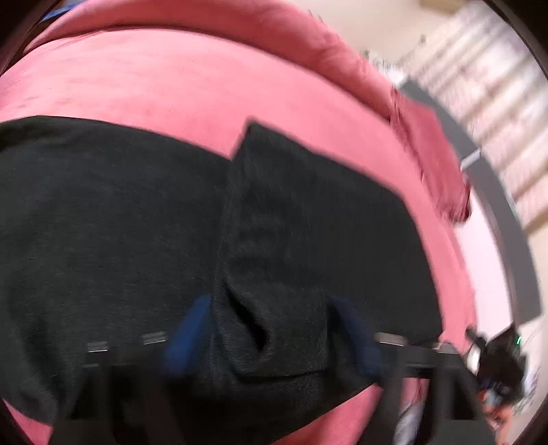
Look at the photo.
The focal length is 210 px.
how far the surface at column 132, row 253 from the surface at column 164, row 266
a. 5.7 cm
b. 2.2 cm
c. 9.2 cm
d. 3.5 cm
b
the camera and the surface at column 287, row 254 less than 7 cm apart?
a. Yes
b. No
b
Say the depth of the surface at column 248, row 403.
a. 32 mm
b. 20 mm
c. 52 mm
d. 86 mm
d
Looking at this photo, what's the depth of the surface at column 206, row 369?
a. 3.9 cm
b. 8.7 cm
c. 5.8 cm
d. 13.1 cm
b
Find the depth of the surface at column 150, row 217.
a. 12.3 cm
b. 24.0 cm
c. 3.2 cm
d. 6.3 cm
a
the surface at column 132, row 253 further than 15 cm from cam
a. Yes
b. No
b
